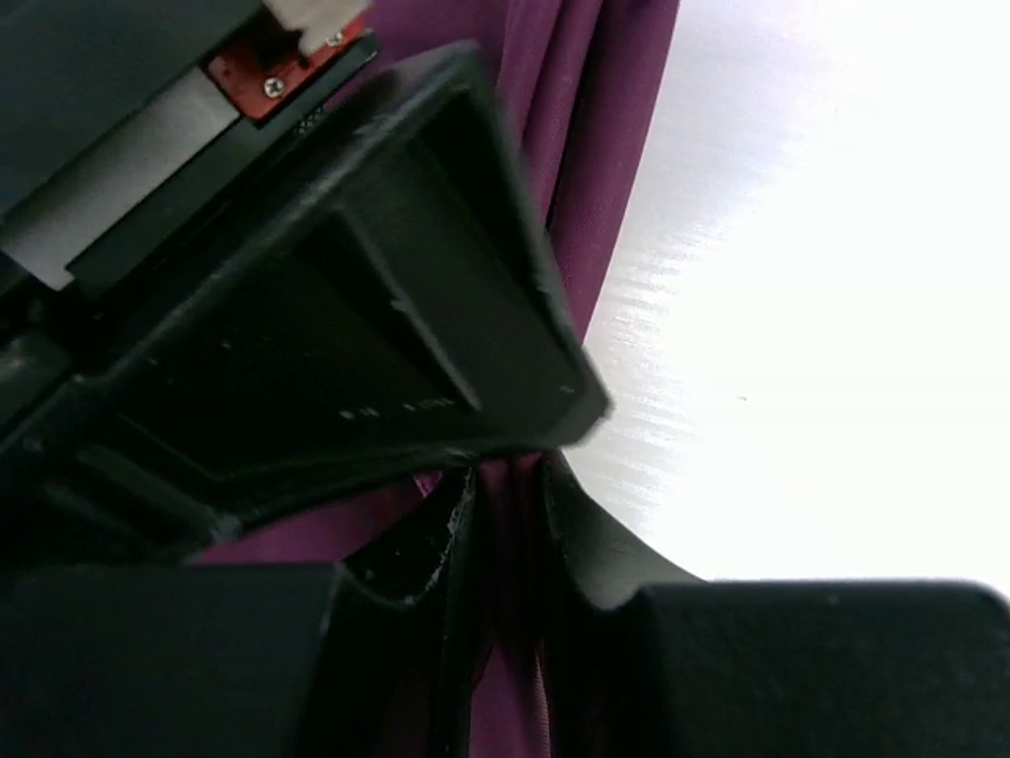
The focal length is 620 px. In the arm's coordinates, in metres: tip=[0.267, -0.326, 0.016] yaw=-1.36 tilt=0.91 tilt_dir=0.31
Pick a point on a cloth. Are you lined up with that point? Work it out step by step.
Cloth: at (576, 63)
Going straight down, the gripper lands at: (506, 459)
Error right in the picture ~ 0.018 m
Error up in the picture ~ 0.089 m
Picture right, in the arm's axes = (cos(yaw), sin(yaw)) = (cos(-1.36), sin(-1.36)) = (0.209, -0.978)
Picture up, in the arm's axes = (-sin(yaw), cos(yaw)) = (0.978, 0.209)
Move = error right * picture right + error up * picture up = 0.018 * (0.209, -0.978) + 0.089 * (0.978, 0.209) = (0.091, 0.001) m
Target = tip + move = (0.267, -0.326) + (0.091, 0.001) = (0.358, -0.325) m
Length of the move = sqrt(0.091**2 + 0.001**2) = 0.091 m
Lined up (within 0.02 m)? 0.091 >= 0.02, so no
